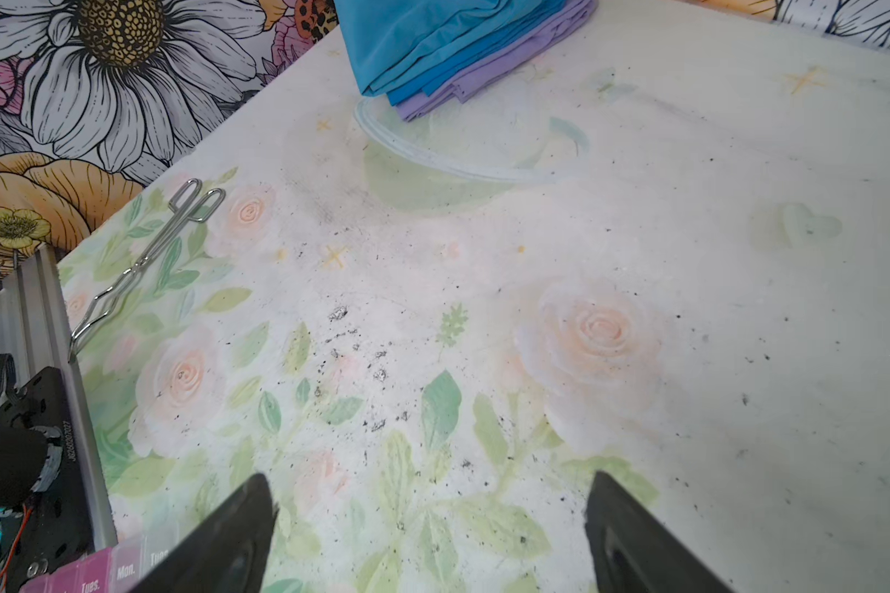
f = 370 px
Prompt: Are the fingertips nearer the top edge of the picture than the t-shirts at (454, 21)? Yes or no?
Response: no

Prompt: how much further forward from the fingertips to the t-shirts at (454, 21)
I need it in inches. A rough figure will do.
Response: 15 inches

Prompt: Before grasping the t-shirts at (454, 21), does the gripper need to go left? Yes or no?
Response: no

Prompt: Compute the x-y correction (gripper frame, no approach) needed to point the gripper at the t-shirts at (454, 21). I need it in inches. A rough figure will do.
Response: right by 1 inch and up by 6 inches

